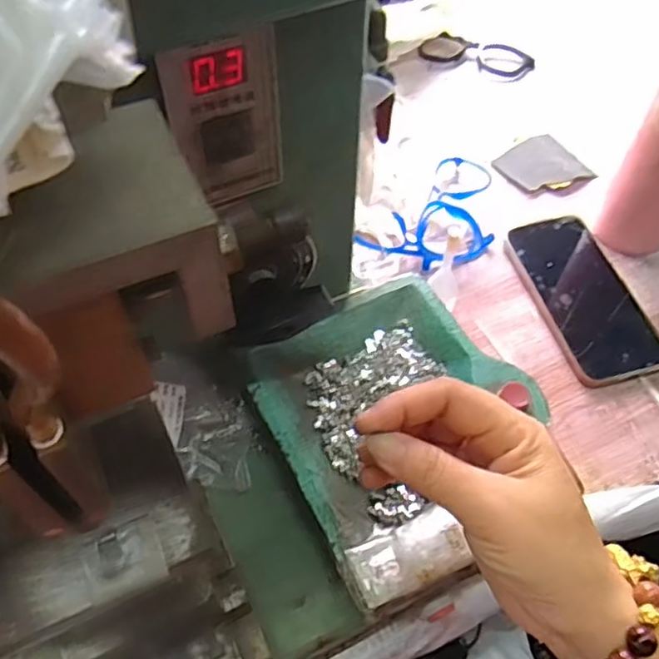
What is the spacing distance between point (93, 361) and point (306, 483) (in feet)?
0.739

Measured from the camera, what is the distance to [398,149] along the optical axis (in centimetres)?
63.0

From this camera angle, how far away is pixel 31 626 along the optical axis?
0.229 m

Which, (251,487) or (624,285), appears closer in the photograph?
(251,487)

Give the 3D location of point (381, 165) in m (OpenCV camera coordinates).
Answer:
(0.049, -0.154, 0.603)

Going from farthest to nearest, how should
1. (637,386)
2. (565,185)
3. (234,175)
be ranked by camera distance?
(565,185)
(637,386)
(234,175)

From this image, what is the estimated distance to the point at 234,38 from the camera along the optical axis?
262mm

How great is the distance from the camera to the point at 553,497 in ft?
0.883

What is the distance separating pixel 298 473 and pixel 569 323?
0.889 ft

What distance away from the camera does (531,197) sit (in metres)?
0.603

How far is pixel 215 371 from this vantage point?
42.4cm

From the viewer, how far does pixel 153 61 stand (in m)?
0.255

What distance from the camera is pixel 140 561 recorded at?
0.236m

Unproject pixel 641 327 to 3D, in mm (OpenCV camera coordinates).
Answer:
(251, -2, 516)

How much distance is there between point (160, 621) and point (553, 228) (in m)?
0.452

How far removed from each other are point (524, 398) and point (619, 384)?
0.147 meters

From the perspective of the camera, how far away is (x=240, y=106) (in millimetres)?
288

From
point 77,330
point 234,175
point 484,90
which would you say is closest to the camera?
point 77,330

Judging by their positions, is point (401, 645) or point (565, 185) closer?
point (401, 645)

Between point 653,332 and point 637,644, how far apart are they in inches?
12.65

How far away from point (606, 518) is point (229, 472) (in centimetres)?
25.5

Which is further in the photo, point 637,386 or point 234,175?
point 637,386

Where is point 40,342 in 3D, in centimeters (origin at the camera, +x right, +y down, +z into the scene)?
(-5.0, 0.2, 11.2)
